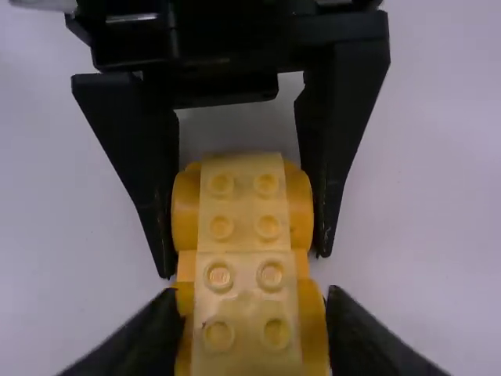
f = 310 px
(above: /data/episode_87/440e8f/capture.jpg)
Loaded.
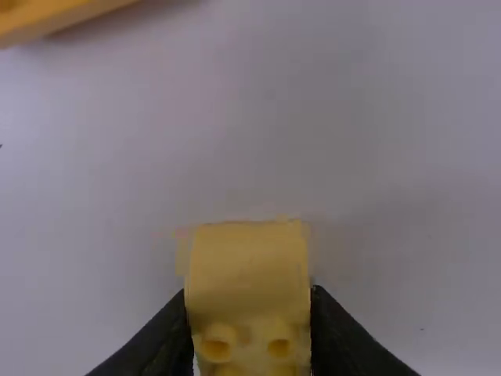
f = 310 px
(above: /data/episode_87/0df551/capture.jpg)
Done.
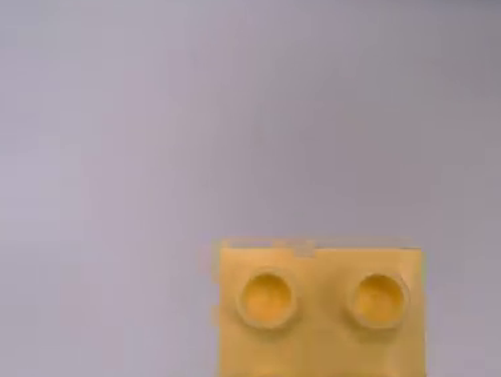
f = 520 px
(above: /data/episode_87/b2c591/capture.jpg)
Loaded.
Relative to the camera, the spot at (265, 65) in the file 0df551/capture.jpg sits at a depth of 7.1 centimetres.
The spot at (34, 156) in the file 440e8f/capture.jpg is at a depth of 16.0 centimetres.
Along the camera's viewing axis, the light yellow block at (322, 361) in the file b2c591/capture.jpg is 7.6 centimetres out.
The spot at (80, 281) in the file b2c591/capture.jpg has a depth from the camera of 26.3 centimetres.
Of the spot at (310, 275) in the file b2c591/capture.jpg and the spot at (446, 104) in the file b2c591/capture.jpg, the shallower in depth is the spot at (310, 275) in the file b2c591/capture.jpg.
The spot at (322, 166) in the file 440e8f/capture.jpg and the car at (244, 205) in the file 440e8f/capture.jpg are 3.2 centimetres apart.
